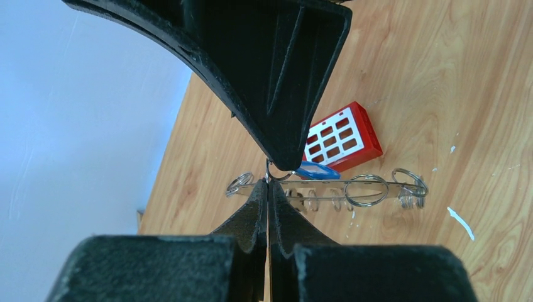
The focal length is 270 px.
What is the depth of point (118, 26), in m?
0.55
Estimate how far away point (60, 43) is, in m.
0.49
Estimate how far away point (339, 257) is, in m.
0.03
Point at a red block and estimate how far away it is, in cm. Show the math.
Position in the image: (343, 146)
Edge pixels: (327, 116), (348, 168)
Size in pixels = √((348 − 327)² + (168 − 116)²) = 56 px
Physical size ≈ 6.9 cm
Distance from the camera = focal length × physical size ÷ size in pixels = 270 × 6.9 ÷ 56 = 33.3 cm
